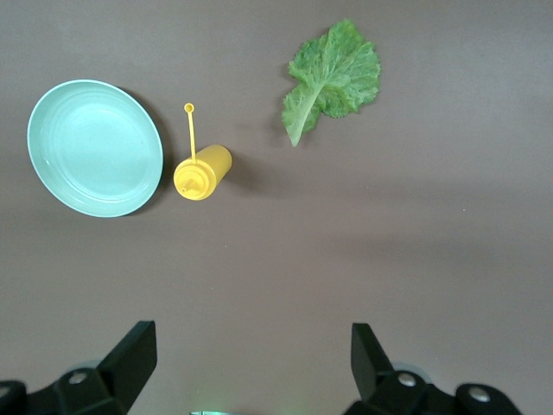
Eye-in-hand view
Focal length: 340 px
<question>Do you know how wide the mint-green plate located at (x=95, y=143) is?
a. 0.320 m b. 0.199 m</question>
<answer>b</answer>
